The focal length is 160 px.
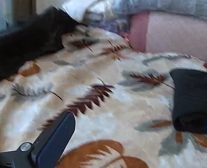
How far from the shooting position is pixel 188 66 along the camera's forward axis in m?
0.48

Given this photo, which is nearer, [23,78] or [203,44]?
[23,78]

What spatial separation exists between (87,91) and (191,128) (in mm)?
243

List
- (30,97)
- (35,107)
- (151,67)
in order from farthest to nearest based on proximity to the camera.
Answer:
(151,67)
(30,97)
(35,107)

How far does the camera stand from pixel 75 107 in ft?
1.08

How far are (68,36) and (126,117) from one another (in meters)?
0.56

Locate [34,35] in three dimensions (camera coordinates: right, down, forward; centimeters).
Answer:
(-25.4, -15.8, 50.6)

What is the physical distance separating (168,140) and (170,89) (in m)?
0.17

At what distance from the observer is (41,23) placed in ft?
1.69

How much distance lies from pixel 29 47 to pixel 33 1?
0.81 meters

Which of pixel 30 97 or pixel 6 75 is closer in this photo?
pixel 30 97

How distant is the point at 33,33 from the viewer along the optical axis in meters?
0.50

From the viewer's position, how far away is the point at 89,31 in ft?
2.35

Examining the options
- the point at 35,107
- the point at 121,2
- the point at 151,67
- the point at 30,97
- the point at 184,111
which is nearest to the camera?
the point at 184,111

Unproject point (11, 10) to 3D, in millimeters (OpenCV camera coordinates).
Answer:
(-708, -490, 925)

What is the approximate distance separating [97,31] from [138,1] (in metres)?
0.23

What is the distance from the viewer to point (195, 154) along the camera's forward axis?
20.5 cm

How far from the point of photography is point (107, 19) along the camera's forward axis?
69.8 cm

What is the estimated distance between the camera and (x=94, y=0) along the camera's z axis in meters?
0.71

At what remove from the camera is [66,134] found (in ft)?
0.34

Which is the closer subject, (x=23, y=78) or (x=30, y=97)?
(x=30, y=97)

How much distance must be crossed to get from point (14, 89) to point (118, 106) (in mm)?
259

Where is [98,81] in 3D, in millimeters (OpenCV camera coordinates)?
(-13, -8, 421)
